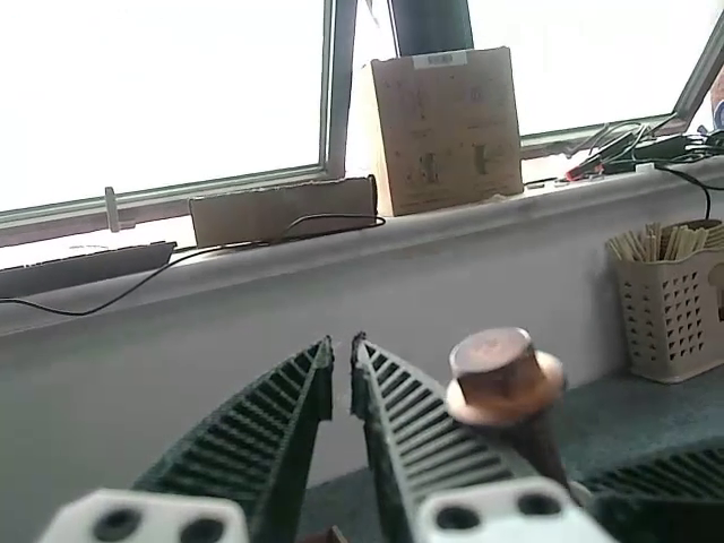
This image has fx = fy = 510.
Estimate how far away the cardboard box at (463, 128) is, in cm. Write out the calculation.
True size ≈ 18.4 cm
Opposite edges: (371, 139), (517, 122)
Apparent size = sqrt((517 - 371)^2 + (139 - 122)^2) = 147 px
Depth = focal length * true size / apparent size = 510 * 18.4 / 147 = 63.8 cm
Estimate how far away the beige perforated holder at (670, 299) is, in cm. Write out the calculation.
True size ≈ 14.9 cm
Opposite edges: (670, 261), (685, 378)
Apparent size = sqrt((685 - 670)^2 + (378 - 261)^2) = 118 px
Depth = focal length * true size / apparent size = 510 * 14.9 / 118 = 64.4 cm
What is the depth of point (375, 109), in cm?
59.1
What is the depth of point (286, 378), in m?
0.11
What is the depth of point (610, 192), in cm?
61.6
